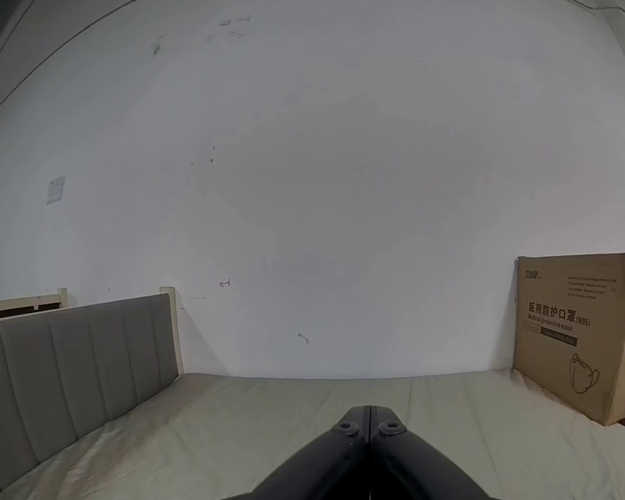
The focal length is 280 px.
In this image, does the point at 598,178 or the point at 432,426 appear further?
the point at 598,178

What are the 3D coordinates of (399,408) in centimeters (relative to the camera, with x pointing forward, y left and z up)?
(75.4, -25.6, -48.9)

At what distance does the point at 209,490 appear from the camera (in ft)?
1.371

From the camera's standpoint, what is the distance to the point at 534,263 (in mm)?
880

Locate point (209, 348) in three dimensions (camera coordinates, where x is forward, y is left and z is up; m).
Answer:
(1.171, 0.472, -0.418)

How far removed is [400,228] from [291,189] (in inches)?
18.54

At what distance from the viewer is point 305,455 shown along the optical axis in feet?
0.224

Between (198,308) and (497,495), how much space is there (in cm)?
123.4

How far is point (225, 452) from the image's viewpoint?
22.30 inches

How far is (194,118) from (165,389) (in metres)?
1.210

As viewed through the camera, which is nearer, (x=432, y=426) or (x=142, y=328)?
(x=432, y=426)

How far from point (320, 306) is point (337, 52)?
119.9cm

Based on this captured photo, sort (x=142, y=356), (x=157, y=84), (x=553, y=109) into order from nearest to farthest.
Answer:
(x=142, y=356) → (x=553, y=109) → (x=157, y=84)

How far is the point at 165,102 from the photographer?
4.290ft

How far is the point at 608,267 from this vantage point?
1.572 feet

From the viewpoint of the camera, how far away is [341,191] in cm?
113.7

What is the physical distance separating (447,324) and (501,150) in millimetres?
830

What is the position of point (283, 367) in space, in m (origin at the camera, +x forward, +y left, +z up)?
(1.118, 0.132, -0.484)

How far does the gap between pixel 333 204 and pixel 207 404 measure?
88.1 centimetres

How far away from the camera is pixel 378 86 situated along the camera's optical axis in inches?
45.19

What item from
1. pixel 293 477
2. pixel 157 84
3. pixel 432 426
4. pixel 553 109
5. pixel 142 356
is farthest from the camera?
pixel 157 84

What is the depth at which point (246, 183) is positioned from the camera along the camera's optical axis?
119.8 cm

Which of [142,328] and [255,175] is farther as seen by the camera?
[255,175]
